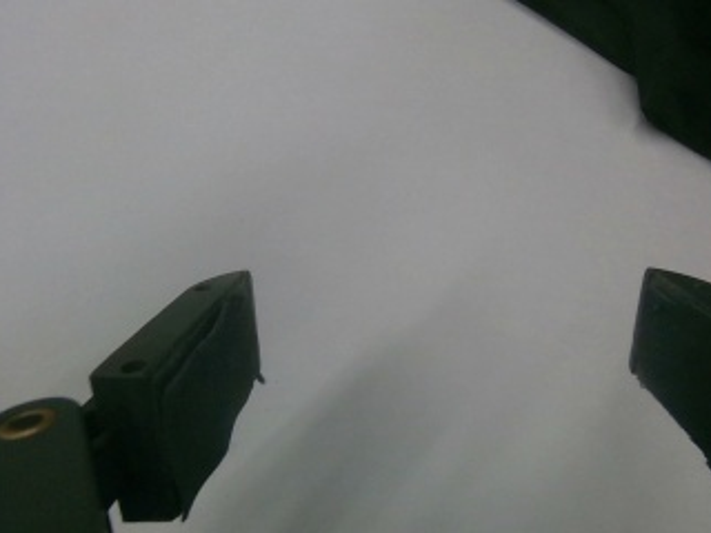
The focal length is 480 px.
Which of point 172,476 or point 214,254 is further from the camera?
point 214,254

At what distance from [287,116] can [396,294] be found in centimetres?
9.7

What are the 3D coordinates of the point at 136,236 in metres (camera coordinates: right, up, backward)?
(-0.074, 0.010, -0.172)

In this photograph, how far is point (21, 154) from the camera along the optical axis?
19.1 cm

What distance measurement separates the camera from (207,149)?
19.6 cm

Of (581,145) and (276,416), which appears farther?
(581,145)

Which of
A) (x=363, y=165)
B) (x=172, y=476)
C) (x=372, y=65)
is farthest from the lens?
(x=372, y=65)

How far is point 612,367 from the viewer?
14.8cm

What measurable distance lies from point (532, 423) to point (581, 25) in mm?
226

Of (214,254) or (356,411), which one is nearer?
(356,411)

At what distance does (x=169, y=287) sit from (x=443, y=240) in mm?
94

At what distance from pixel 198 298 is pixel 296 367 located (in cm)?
6.5

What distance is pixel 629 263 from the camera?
0.560 feet

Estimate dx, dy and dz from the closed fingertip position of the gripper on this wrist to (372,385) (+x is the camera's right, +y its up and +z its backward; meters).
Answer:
(-0.015, -0.028, -0.031)

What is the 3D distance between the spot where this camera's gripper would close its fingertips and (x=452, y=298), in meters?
0.051

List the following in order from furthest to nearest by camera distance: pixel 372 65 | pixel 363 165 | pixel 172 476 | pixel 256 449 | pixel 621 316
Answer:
1. pixel 372 65
2. pixel 363 165
3. pixel 621 316
4. pixel 256 449
5. pixel 172 476

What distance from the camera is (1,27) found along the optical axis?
0.767 ft

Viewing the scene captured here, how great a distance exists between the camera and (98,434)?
0.068m

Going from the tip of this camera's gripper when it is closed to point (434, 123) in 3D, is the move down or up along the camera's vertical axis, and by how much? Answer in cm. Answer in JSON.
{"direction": "up", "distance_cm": 7.1}

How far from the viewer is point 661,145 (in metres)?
0.208

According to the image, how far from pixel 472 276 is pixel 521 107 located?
10.0 cm

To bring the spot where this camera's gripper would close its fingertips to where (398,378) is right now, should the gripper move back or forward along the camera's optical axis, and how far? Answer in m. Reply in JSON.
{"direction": "forward", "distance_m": 0.033}

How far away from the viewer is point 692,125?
0.685 ft

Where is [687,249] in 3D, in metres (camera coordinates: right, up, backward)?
(0.128, 0.006, -0.175)

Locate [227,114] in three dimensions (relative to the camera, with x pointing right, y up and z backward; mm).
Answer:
(-53, 64, -208)

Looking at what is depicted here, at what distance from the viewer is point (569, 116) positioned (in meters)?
0.216

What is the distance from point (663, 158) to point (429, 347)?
0.145 meters
